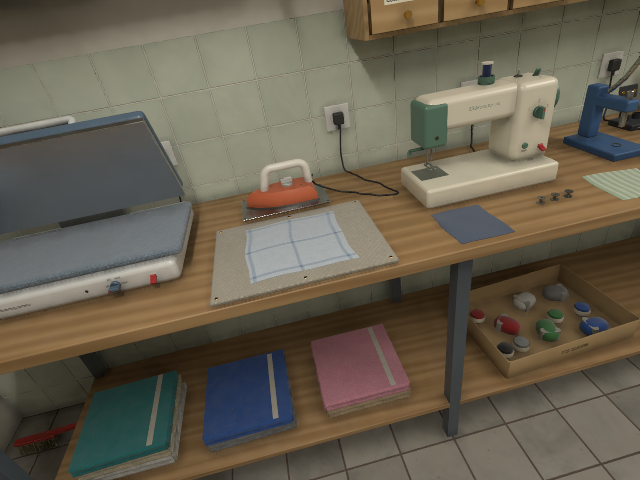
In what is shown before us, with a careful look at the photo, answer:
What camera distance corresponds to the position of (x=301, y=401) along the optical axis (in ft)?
4.339

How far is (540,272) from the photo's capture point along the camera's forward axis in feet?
5.218

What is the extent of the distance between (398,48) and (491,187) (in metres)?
0.547

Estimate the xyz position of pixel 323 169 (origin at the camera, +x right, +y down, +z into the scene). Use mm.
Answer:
(13, -258, 1364)

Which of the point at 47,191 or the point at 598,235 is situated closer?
the point at 47,191

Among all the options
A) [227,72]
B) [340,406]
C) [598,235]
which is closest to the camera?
[227,72]

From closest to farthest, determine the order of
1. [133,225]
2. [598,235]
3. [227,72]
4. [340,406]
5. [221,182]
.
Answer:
[133,225] → [227,72] → [340,406] → [221,182] → [598,235]

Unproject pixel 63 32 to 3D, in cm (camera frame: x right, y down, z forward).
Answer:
(-70.2, -56.8, 102.0)

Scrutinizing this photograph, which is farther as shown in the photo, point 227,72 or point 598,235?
point 598,235

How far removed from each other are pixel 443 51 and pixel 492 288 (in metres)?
0.946

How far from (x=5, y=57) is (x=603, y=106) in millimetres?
1755

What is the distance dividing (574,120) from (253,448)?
168.9cm

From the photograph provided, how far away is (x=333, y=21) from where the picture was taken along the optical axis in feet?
3.710

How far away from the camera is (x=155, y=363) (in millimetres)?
1576

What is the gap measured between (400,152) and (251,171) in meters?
0.554

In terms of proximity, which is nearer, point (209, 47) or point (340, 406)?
point (209, 47)

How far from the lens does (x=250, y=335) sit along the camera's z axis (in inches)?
64.31

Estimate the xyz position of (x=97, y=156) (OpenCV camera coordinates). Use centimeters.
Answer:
(-53.8, -20.2, 90.0)

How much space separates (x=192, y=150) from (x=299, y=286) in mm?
679

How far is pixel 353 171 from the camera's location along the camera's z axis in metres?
1.366

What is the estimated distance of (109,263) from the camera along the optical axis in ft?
2.952

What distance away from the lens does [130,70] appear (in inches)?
43.02

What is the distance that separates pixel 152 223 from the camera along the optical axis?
1.042 metres
